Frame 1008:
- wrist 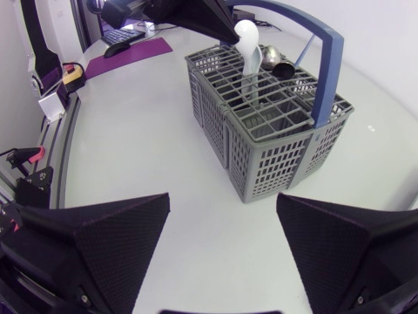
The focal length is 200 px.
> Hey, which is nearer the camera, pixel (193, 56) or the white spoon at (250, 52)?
the white spoon at (250, 52)
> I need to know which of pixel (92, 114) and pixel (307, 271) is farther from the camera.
pixel (92, 114)
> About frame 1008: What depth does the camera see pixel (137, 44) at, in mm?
around 742 mm
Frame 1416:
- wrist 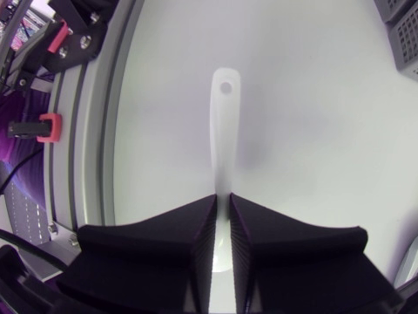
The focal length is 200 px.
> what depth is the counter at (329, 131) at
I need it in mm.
around 131 mm
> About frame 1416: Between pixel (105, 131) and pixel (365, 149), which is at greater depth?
pixel (105, 131)
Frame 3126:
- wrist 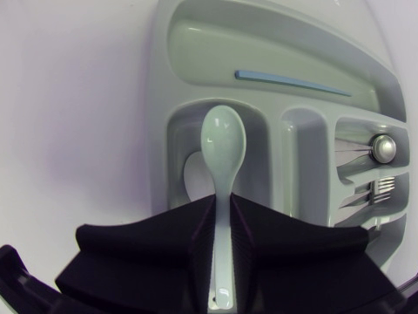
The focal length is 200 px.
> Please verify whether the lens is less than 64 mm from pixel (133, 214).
no
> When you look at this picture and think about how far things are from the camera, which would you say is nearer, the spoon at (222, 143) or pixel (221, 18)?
the spoon at (222, 143)
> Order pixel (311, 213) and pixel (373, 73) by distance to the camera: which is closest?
pixel (311, 213)
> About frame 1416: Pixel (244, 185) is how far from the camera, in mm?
around 148 mm
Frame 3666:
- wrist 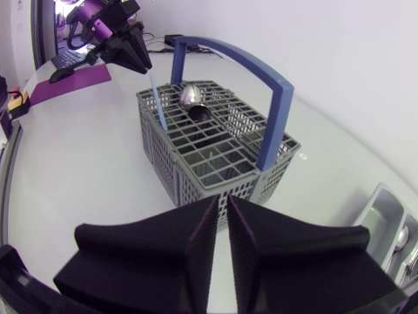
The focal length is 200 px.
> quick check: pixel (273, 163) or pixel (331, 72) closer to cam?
pixel (273, 163)
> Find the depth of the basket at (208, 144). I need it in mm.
around 227 mm
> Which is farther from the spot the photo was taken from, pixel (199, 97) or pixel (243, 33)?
pixel (243, 33)
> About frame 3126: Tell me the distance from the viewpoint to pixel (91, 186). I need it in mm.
around 114 mm
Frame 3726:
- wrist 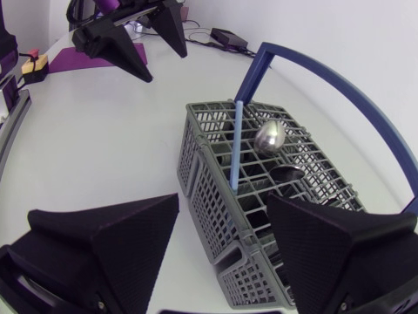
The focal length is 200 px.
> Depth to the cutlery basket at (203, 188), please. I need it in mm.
around 198 mm
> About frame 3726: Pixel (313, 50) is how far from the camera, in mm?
around 594 mm
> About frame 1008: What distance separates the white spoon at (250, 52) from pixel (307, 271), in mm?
around 197 mm
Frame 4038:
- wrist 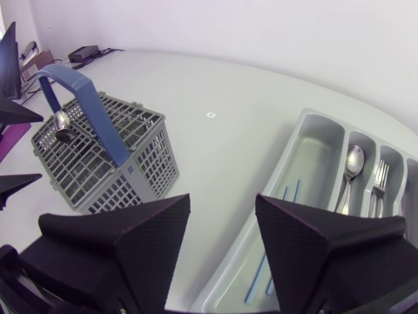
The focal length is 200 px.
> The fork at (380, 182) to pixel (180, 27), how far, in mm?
around 722 mm
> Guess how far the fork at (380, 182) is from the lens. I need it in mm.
around 242 mm
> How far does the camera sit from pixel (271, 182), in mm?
around 233 mm
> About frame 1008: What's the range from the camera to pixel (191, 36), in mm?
around 746 mm
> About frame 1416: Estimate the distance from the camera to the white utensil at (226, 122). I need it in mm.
around 108 mm
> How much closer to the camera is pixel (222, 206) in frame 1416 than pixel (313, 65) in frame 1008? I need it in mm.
406 mm
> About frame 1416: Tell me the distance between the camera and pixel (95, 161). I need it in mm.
around 153 mm
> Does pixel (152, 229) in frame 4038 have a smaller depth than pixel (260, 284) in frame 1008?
yes
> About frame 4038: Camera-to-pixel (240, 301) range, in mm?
around 187 mm
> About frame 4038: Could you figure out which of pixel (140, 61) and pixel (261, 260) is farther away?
pixel (140, 61)
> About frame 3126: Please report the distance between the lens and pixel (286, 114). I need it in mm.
around 116 mm
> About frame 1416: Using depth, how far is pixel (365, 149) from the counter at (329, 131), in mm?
around 37 mm
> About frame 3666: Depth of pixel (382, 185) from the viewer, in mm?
around 274 mm
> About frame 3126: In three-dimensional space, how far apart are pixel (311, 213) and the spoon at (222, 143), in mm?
around 93 mm
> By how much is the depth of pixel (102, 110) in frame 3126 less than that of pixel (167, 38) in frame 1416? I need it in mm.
48 mm
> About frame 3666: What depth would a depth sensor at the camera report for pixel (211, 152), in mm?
around 210 mm
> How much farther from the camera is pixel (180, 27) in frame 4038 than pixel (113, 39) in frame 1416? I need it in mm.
433 mm
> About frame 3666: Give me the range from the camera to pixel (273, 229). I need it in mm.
around 52 mm
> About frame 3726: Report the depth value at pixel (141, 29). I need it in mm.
around 842 mm
